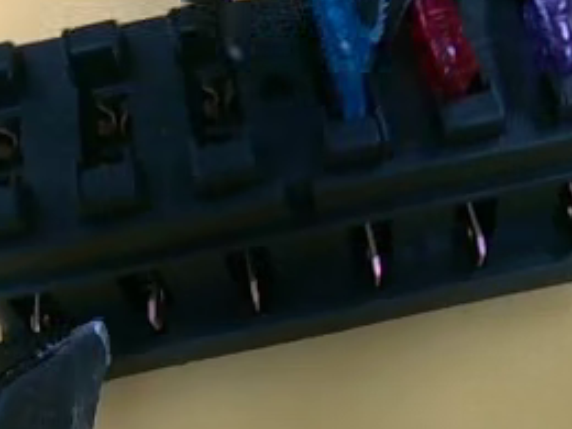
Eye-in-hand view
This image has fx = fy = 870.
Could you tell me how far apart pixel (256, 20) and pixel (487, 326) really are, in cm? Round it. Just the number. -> 6
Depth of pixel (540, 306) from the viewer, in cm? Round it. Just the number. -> 13
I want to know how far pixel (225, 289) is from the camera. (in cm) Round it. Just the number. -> 12
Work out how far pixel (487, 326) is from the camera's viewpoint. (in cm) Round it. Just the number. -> 13
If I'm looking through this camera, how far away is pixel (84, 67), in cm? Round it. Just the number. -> 12
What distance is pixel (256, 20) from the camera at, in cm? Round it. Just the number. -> 12
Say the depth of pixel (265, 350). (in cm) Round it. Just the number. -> 14
